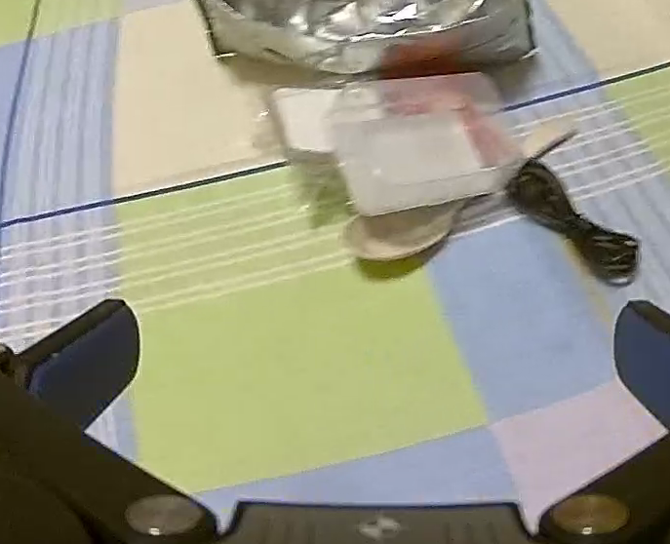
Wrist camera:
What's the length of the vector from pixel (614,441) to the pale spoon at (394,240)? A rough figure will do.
~14 cm.
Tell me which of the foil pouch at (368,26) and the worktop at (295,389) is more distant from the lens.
The foil pouch.
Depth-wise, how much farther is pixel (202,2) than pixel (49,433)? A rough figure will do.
~29 cm.
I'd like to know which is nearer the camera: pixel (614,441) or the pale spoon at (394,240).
Pixel (614,441).
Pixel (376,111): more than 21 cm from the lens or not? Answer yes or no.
Yes.
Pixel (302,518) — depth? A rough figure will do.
~7 cm.
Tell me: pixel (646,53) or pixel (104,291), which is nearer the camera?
Pixel (104,291).
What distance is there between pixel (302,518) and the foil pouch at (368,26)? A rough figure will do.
~35 cm.
